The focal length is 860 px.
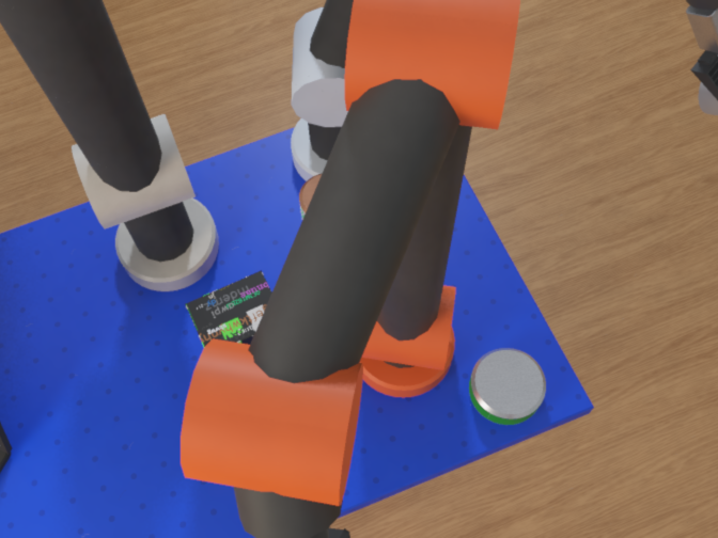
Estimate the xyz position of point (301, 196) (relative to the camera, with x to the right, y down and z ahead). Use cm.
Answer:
(-6.7, -8.4, 100.1)

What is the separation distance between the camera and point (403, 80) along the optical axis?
53.7 centimetres

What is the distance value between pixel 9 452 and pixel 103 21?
1.871 ft

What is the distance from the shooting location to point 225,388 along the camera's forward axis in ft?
1.732

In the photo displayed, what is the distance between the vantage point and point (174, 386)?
1030 mm

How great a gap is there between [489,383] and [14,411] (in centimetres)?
56.8

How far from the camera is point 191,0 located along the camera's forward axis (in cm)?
228.1

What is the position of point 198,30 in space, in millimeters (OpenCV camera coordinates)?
(-422, -627, 2237)

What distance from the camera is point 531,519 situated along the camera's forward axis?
1.696 meters

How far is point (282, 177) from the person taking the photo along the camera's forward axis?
1.154m

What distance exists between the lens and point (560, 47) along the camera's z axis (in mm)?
2192

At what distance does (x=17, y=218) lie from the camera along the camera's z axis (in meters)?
2.002

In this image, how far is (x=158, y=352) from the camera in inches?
41.28

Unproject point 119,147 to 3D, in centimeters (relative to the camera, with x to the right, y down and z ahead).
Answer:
(-22.5, -11.4, 79.7)

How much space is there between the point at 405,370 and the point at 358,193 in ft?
1.624

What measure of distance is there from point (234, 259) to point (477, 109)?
61.0 cm
